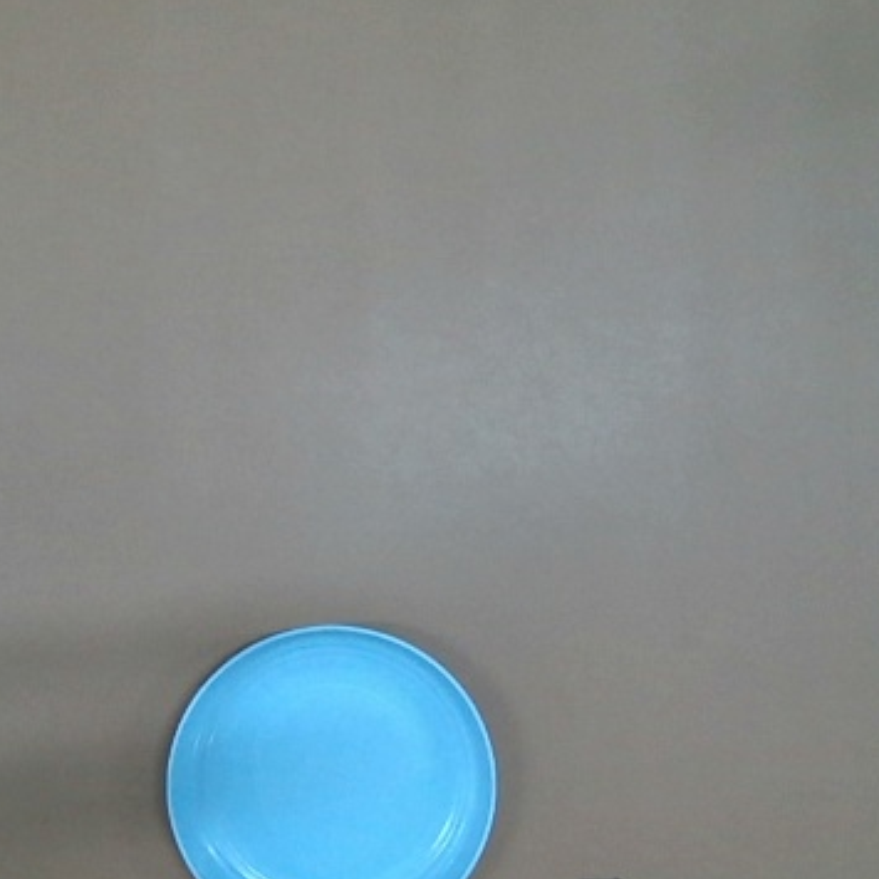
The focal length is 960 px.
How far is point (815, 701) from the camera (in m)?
0.601
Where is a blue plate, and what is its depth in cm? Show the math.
Pixel: (333, 761)
Endpoints: (169, 787), (493, 787)
Size in the image = 493 − 169 = 324 px
Real size ≈ 19.5 cm
Distance from the camera = focal length × real size ÷ size in the image = 960 × 19.5 ÷ 324 = 57.8 cm
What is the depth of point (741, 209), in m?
0.587
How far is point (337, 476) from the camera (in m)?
0.589
